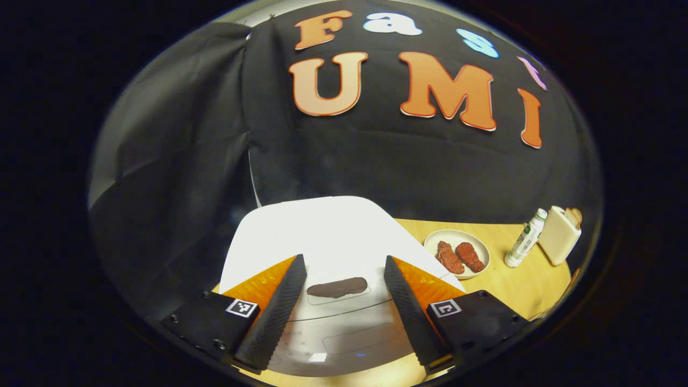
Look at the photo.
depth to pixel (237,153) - 64.8 centimetres
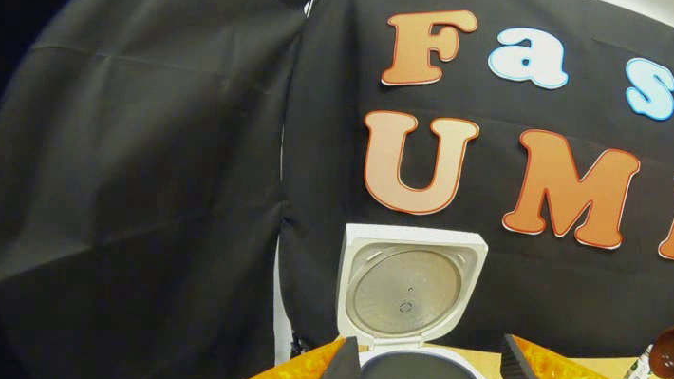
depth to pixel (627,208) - 52.7 centimetres
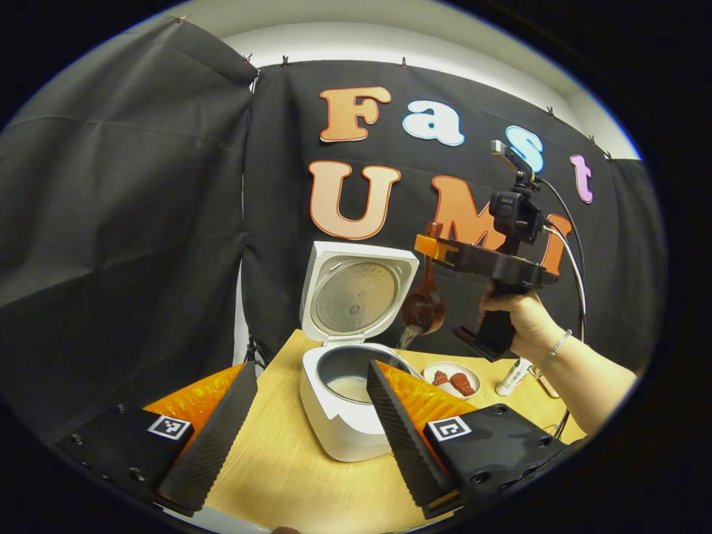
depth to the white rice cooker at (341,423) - 26.9 centimetres
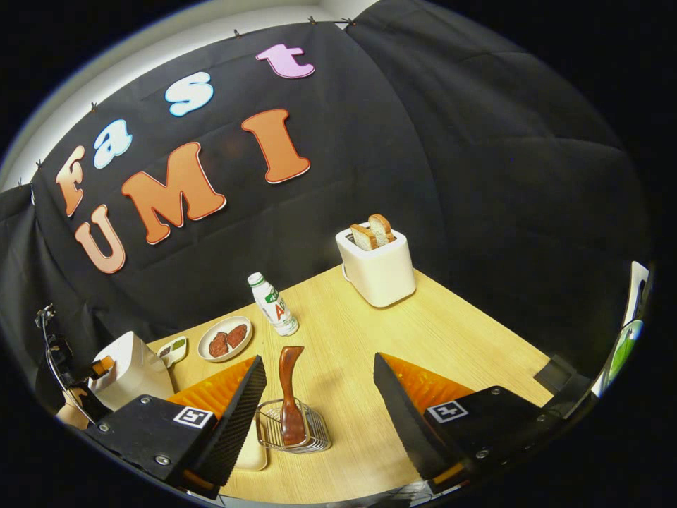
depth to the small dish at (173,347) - 59.4 centimetres
